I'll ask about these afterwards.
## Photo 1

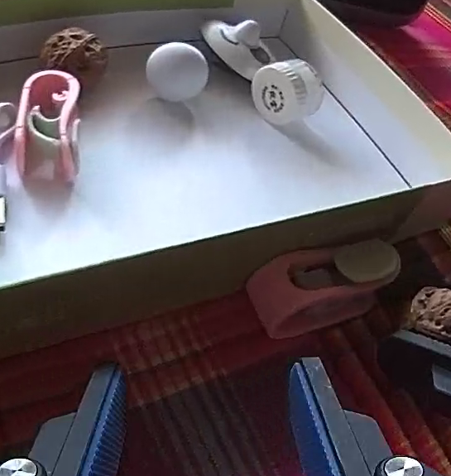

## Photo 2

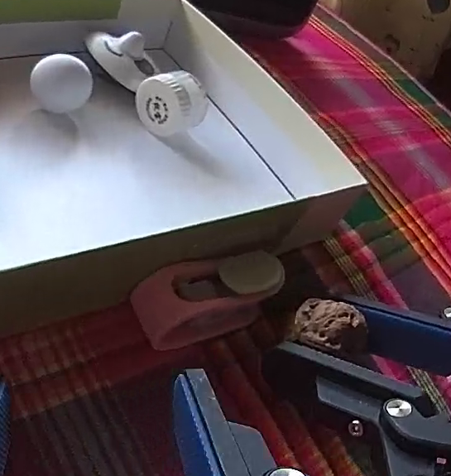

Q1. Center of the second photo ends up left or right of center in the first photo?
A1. right

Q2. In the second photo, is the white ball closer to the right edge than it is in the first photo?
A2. no

